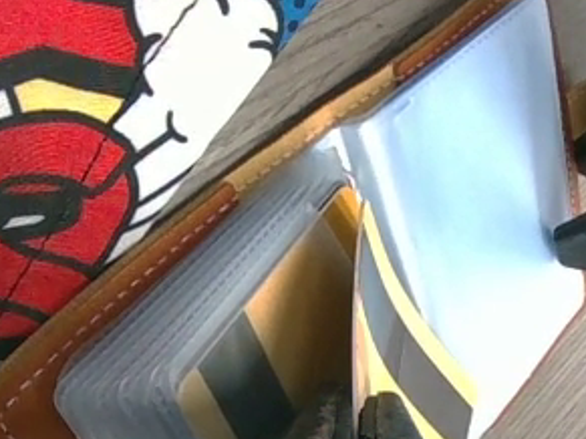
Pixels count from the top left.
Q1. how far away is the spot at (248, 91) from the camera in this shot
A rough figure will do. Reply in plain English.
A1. From the viewpoint of this photo, the spot at (248, 91) is 0.14 meters away.

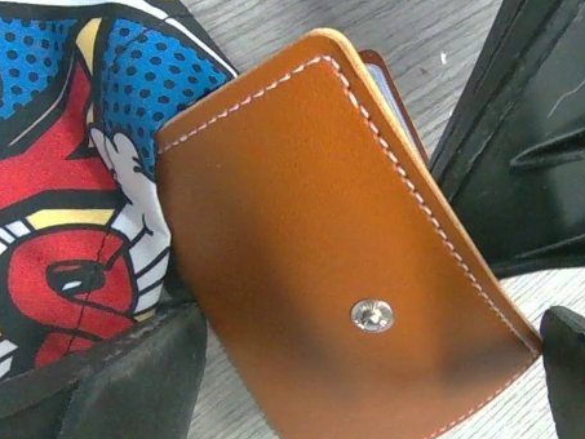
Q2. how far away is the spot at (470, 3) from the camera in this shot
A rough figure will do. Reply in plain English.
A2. From the viewpoint of this photo, the spot at (470, 3) is 0.18 meters away.

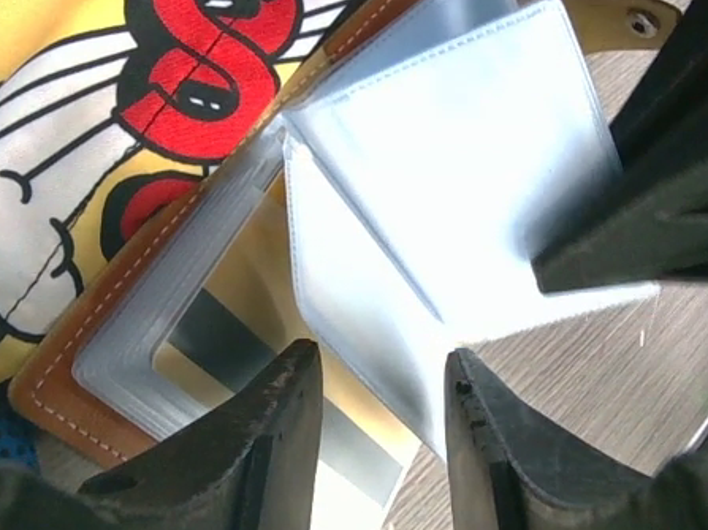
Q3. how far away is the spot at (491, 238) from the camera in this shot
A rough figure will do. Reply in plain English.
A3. From the viewpoint of this photo, the spot at (491, 238) is 0.17 meters away.

